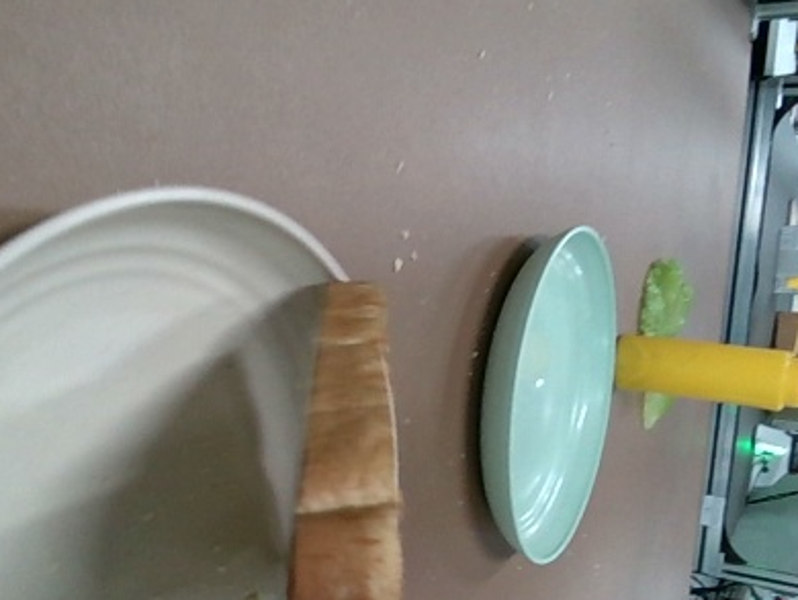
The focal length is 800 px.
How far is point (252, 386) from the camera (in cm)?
23.8
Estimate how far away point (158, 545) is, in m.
0.220
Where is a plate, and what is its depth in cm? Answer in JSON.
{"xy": [21, 574], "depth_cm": 18.4}
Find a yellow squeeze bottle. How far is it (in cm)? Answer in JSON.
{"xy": [776, 379], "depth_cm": 60.5}
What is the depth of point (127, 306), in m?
0.196
